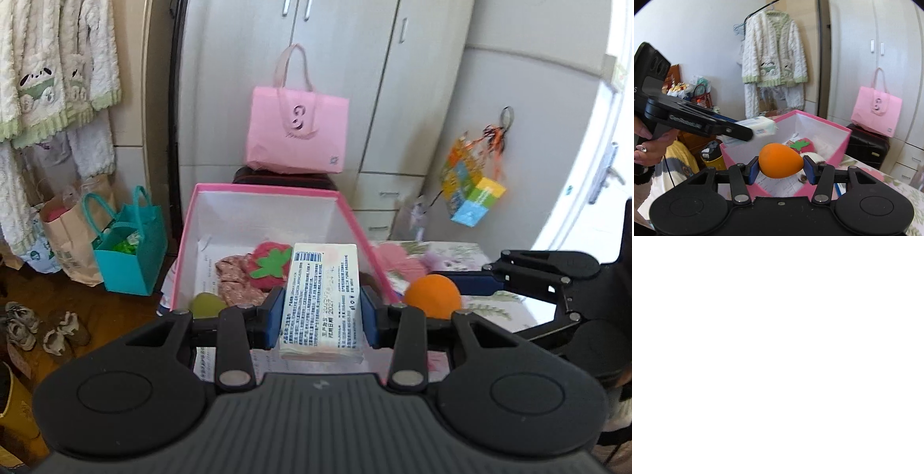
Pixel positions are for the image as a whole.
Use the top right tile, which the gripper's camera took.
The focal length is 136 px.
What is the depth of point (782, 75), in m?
1.02
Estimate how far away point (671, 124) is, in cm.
9.7
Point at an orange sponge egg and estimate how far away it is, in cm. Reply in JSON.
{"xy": [781, 160], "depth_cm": 12.0}
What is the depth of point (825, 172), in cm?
8.5
